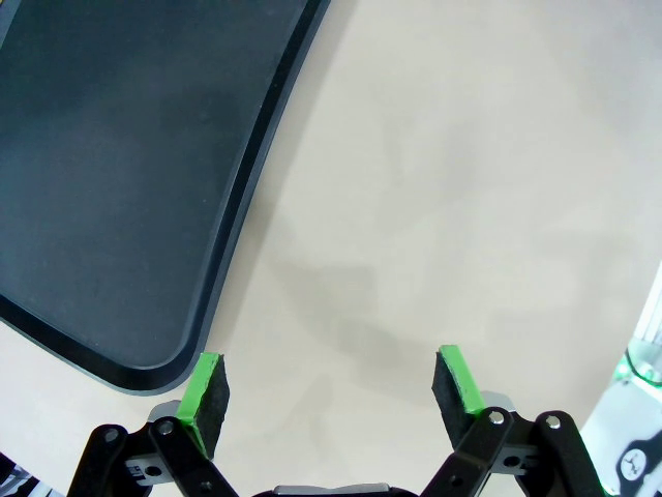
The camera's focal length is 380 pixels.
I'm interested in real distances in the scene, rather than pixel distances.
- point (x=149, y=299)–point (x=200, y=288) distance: 36 millimetres
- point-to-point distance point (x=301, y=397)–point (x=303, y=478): 76 millimetres
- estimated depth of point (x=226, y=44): 187 millimetres
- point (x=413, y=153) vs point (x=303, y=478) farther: point (x=303, y=478)
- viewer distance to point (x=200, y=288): 213 millimetres
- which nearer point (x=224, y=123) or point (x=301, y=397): point (x=224, y=123)
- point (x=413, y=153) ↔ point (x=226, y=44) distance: 125 millimetres
